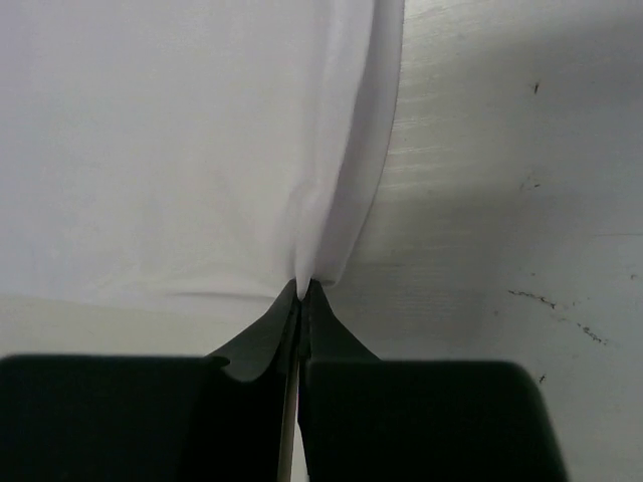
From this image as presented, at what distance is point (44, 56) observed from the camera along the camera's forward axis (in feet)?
0.464

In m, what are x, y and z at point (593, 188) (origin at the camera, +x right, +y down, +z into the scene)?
(0.076, -0.016, 0.108)

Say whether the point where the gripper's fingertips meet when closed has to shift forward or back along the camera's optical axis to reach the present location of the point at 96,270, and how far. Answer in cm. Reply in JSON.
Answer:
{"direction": "forward", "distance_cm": 4.0}

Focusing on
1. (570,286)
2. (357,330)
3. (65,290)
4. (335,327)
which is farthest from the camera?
(65,290)

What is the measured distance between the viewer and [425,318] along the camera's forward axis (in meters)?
0.146

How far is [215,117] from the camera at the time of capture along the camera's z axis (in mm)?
133

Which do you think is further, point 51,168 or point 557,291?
point 51,168

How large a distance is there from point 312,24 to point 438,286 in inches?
3.64

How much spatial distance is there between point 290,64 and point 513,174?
0.073 m

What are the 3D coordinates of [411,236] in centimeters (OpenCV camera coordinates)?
(3.0, -0.4, 13.2)

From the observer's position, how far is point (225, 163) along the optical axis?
140 millimetres

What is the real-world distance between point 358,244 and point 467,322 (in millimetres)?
49

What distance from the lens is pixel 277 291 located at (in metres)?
0.162

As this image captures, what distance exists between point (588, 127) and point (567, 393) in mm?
97

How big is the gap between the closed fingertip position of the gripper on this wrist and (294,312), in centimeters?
4.0

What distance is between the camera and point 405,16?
0.336 ft

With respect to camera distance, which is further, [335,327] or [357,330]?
[357,330]

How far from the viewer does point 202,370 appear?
0.112ft

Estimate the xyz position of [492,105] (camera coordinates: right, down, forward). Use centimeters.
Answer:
(4.7, -3.9, 10.6)

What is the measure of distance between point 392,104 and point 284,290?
6.7 centimetres

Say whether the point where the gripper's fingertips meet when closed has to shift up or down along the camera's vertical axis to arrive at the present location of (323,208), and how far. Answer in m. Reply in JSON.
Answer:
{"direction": "up", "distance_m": 0.030}

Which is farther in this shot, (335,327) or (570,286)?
(570,286)

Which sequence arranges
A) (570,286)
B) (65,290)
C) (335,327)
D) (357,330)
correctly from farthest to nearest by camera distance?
(65,290) > (357,330) > (570,286) > (335,327)

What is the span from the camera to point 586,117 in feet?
0.332

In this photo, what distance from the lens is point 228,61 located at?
12.2 cm

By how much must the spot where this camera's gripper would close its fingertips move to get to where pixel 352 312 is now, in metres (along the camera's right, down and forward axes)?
(0.018, 0.009, 0.006)

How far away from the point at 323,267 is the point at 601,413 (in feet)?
0.378
